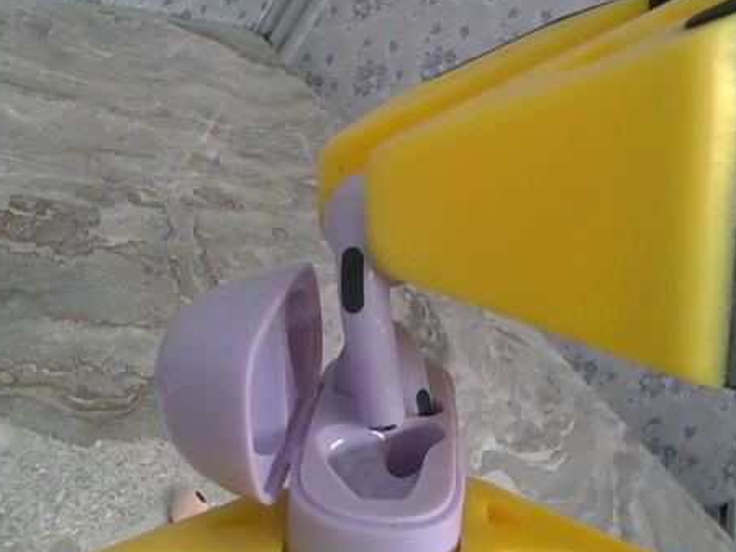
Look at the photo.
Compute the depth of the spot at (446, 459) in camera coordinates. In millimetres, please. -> 77 mm.
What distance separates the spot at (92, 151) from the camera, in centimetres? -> 41.1 cm.
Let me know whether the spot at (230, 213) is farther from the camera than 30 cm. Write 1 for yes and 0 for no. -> 1
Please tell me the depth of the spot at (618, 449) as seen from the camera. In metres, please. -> 0.568 m.
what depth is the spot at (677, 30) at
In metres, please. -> 0.060 m.
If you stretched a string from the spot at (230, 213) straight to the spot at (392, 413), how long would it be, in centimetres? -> 39.6 cm.
